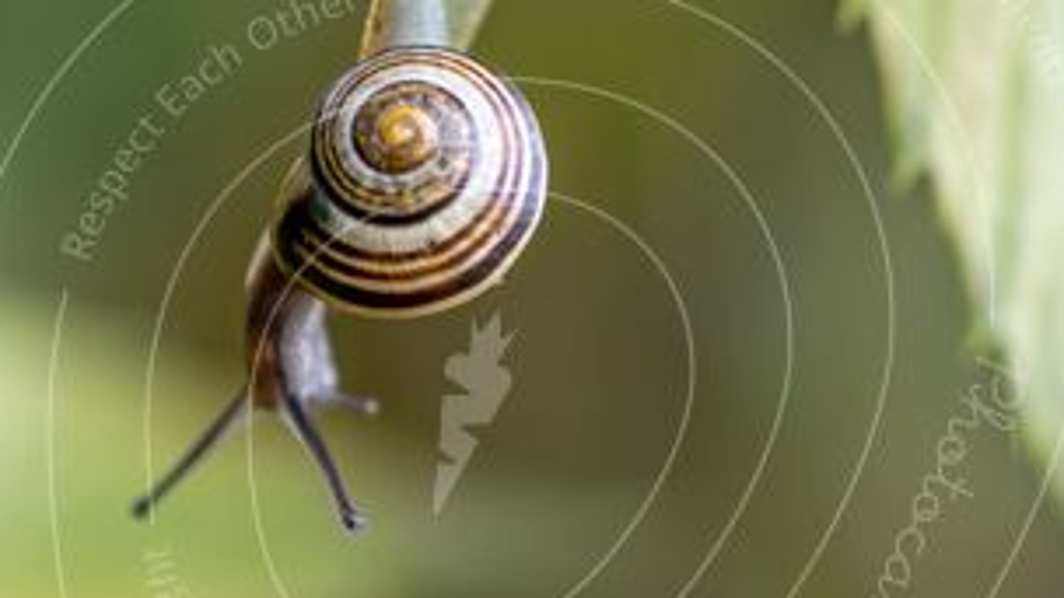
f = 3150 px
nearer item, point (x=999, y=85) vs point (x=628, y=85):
point (x=999, y=85)
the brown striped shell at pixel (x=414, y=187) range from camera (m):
0.22
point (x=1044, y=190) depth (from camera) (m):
0.19
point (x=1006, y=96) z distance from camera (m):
0.19
